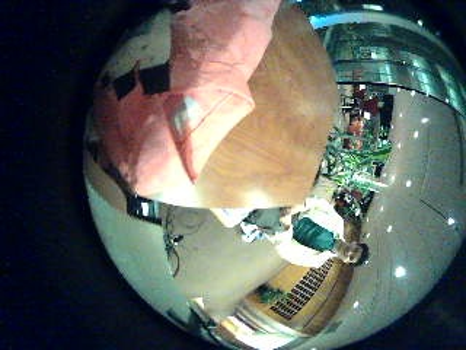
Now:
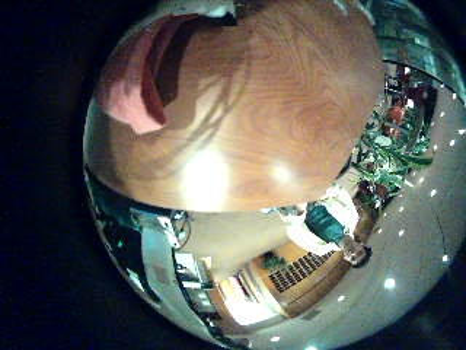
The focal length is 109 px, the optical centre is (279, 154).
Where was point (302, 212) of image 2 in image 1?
[288, 226]
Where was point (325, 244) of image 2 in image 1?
[320, 253]
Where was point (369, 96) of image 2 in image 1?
[327, 112]
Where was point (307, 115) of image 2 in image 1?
[289, 124]
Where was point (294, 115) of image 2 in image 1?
[281, 124]
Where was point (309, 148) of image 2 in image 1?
[291, 149]
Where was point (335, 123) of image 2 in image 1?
[306, 131]
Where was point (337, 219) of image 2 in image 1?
[324, 227]
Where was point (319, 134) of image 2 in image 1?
[297, 139]
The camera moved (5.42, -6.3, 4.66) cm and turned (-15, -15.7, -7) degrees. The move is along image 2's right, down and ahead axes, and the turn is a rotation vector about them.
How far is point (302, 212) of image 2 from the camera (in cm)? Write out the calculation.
Same point in image 1: (288, 226)
Lens distortion: too large to triangulate
Estimated depth ≈ 63.4 cm
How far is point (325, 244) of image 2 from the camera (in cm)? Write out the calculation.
Same point in image 1: (320, 253)
Lens distortion: too large to triangulate
Estimated depth ≈ 60.3 cm
